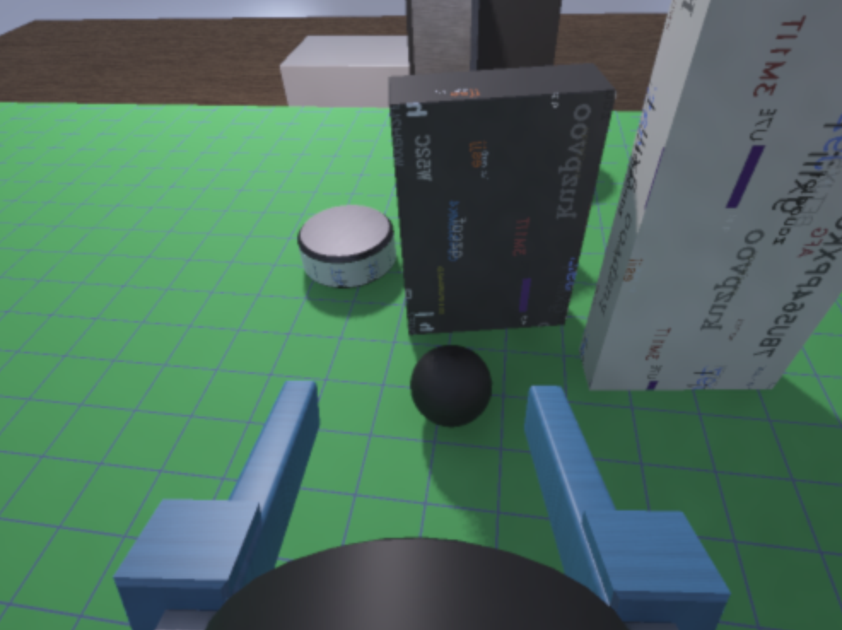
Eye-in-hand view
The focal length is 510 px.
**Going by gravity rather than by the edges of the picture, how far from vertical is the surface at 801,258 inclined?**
About 0 degrees

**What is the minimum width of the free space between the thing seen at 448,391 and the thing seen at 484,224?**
About 4.7 centimetres

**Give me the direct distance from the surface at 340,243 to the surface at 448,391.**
About 18.8 centimetres

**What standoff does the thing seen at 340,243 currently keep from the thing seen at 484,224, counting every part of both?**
About 3.4 centimetres

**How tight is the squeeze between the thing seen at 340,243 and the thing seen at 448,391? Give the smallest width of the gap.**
About 12.1 centimetres

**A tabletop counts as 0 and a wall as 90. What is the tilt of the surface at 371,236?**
About 1 degree

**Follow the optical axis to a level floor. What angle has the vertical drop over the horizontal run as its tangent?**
About 43 degrees

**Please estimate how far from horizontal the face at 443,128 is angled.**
About 90 degrees

